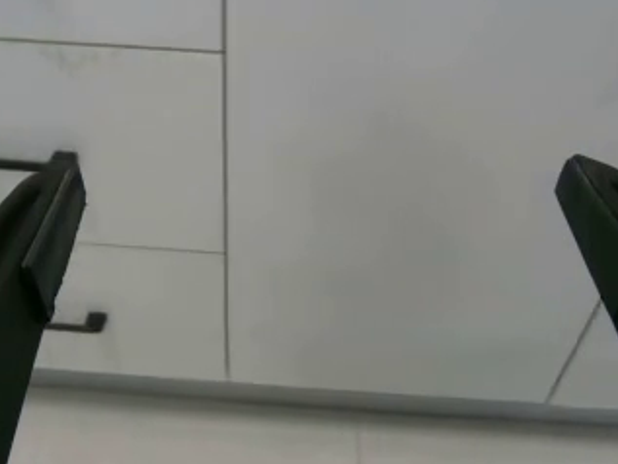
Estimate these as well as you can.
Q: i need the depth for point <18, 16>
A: 479 mm
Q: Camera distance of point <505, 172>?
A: 567 mm
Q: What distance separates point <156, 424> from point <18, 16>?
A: 525 mm
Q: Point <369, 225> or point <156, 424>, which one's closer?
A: point <369, 225>
